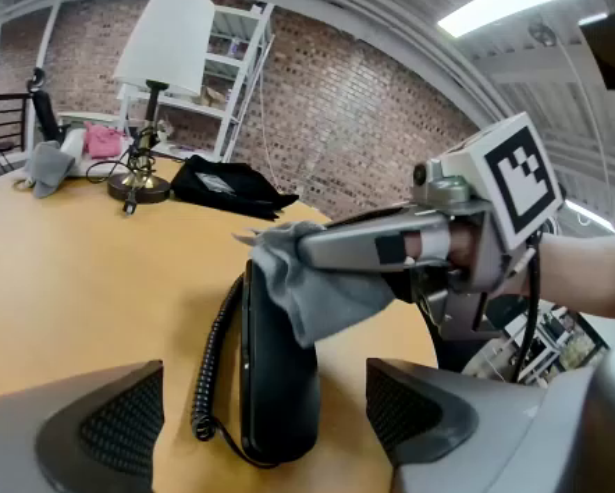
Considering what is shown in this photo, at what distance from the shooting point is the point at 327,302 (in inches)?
5.79

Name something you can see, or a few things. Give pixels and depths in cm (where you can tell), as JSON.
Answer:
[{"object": "black phone handset", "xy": [277, 355]}, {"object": "cloth", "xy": [312, 286], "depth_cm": 14.9}, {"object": "coiled cord", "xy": [212, 375]}]

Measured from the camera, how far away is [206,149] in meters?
2.209

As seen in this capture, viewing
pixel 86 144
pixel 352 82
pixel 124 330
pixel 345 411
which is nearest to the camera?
pixel 124 330

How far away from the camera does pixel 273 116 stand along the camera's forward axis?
2.198 metres

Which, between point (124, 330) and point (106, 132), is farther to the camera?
point (106, 132)

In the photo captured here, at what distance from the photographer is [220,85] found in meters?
1.921

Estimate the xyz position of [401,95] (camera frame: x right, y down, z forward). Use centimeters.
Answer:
(120.0, -184.0, 227.2)

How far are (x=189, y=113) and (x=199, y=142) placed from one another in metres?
0.370

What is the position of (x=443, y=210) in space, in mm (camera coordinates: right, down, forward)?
(93, -25, 135)

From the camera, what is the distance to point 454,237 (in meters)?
0.129

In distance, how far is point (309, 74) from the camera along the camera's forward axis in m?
2.049

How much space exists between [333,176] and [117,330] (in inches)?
106.79

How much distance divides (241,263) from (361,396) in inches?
8.84

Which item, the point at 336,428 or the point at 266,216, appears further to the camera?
the point at 266,216

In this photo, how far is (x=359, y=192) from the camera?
2756 millimetres

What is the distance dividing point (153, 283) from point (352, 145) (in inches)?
107.15

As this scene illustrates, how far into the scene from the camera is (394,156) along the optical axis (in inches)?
102.53
